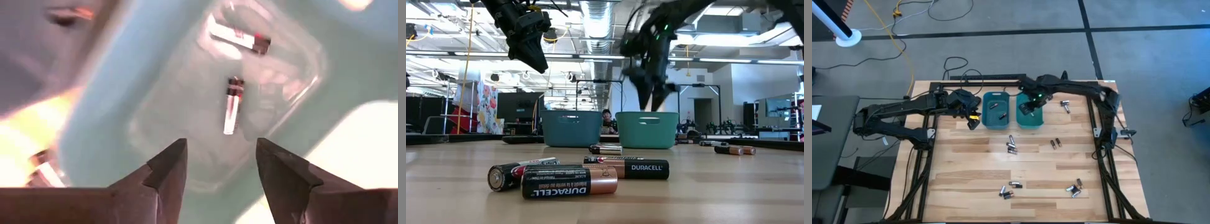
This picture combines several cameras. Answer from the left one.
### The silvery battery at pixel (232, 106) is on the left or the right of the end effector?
Confirmed: right.

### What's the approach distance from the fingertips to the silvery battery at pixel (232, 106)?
It's 7.8 cm.

